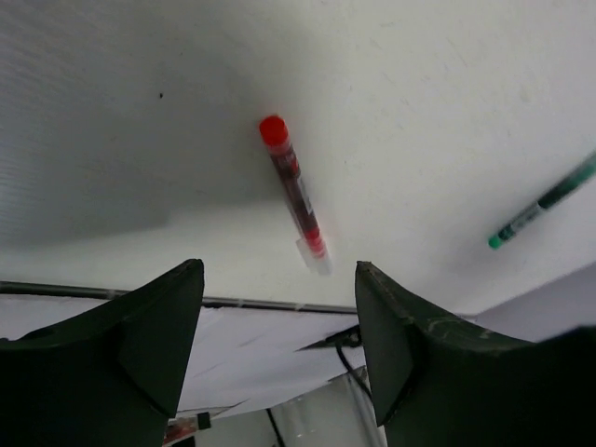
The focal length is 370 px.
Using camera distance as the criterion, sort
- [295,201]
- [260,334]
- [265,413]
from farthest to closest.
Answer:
[265,413] > [260,334] > [295,201]

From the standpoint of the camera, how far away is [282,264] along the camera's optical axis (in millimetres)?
235

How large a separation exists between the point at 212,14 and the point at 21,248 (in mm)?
125

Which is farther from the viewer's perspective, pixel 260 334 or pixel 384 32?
pixel 260 334

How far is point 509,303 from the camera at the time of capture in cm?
65.0

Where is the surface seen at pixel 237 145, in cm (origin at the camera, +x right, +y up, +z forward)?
(-2.0, 3.0, 13.6)

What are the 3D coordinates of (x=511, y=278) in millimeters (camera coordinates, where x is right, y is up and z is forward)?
(289, -68, 475)

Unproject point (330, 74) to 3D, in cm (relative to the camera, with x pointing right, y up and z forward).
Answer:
(1.3, 5.0, 12.0)

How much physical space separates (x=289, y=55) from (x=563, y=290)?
2.250ft

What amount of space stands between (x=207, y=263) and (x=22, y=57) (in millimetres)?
134

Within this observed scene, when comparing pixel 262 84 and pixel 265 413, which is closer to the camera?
pixel 262 84

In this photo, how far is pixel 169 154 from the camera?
13.0 centimetres

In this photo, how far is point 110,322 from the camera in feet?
0.269

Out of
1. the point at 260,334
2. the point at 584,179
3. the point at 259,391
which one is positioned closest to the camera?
the point at 584,179

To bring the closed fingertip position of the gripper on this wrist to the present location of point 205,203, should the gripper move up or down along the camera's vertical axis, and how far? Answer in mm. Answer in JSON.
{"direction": "up", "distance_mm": 27}

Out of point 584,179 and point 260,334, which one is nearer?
point 584,179

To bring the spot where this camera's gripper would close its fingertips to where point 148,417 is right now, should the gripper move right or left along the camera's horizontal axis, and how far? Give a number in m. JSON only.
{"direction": "left", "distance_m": 0.032}

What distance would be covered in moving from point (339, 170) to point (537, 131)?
109 mm

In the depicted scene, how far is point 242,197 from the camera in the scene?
16.3cm

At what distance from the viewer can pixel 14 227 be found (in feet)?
0.455

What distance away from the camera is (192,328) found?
135mm

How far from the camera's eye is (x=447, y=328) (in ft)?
0.259

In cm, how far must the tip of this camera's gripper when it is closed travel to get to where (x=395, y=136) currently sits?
7.5

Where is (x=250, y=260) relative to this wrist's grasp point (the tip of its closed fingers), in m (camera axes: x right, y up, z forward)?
(-0.018, -0.003, 0.069)

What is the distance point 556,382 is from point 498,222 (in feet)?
0.906

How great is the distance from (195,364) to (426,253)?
258mm

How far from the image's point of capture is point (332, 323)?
0.390 m
